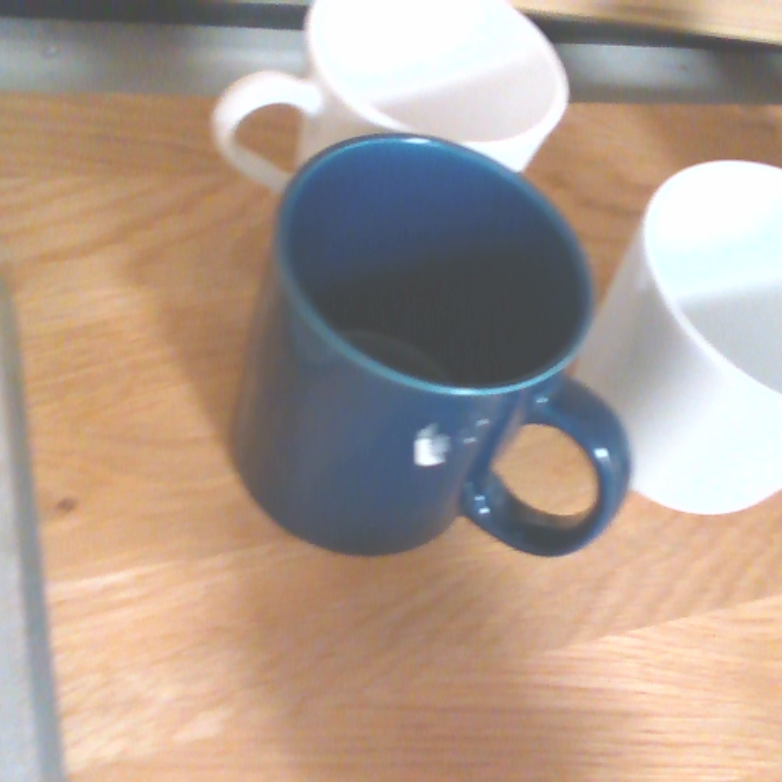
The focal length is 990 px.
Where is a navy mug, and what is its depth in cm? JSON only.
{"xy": [422, 313], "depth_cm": 33.7}
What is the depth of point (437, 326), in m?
0.339
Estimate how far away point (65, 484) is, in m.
0.304
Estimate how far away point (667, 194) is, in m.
0.336
